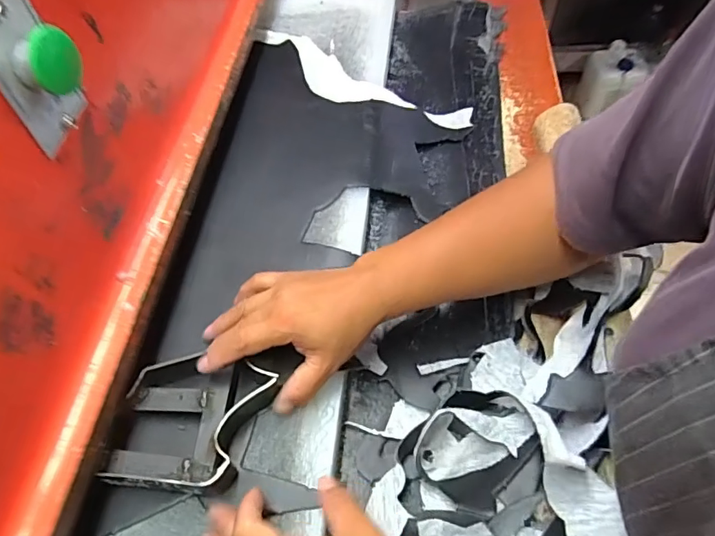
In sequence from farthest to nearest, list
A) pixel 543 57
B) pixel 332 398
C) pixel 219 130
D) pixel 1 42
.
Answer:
1. pixel 543 57
2. pixel 219 130
3. pixel 332 398
4. pixel 1 42

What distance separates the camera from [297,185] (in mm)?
558

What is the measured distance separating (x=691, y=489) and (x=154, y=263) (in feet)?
1.252

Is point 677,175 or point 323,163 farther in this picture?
point 323,163

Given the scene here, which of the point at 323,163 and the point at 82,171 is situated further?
the point at 323,163

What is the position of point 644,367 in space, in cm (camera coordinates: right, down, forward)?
(13.3, 4.7, 25.2)

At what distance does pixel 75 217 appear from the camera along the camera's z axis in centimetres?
34.1

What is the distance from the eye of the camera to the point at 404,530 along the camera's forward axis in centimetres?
37.3

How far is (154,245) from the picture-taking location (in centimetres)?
42.4

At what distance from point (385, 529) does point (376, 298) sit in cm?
17.3

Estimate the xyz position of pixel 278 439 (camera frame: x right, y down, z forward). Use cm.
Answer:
(-6.4, 13.7, 39.5)

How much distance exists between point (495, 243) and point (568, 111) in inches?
10.22

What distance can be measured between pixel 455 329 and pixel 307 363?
0.156 metres

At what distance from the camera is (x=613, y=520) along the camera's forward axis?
35.6cm

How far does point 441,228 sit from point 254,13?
0.439 metres

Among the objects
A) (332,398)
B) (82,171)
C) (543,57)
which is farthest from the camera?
(543,57)

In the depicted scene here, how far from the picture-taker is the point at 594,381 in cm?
38.9

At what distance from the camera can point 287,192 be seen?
55.5cm

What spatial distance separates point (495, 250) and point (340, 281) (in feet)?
0.409

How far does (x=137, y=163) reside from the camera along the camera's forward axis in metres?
0.425

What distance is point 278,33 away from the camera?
2.386 feet

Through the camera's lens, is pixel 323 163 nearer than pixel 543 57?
Yes

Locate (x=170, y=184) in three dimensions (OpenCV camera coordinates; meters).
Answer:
(-0.181, -0.081, 0.464)
